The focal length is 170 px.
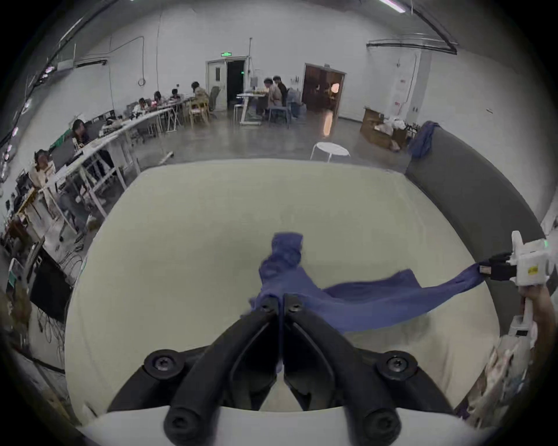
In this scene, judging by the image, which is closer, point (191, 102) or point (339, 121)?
point (191, 102)

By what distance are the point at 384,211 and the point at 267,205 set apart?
1.821 ft

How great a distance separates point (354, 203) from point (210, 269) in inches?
25.72

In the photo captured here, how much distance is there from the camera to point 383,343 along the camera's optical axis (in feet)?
1.01

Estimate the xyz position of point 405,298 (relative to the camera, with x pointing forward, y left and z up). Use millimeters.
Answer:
(369, -379, -226)

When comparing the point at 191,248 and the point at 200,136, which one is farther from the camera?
the point at 200,136

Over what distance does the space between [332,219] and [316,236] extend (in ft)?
0.40

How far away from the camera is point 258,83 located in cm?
436.7

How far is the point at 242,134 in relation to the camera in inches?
113.79

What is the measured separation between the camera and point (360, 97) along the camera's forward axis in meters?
5.07

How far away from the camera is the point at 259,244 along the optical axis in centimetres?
51.7

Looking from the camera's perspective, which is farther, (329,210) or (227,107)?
(227,107)

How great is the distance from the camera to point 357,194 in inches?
30.28

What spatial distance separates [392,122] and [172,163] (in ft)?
16.84

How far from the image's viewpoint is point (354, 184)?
2.741 feet

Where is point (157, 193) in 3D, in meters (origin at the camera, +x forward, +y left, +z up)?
(0.664, 0.600, 0.146)

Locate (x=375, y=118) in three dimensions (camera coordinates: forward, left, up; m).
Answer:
(3.672, -2.805, 3.080)

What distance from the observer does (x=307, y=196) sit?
716mm

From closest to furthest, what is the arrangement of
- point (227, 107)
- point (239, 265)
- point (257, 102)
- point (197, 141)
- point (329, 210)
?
point (239, 265), point (329, 210), point (197, 141), point (257, 102), point (227, 107)

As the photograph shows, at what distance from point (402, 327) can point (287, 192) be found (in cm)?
67.6

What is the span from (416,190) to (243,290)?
1281mm

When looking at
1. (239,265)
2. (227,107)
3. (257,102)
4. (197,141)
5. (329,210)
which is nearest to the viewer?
(239,265)

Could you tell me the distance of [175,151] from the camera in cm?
225.4
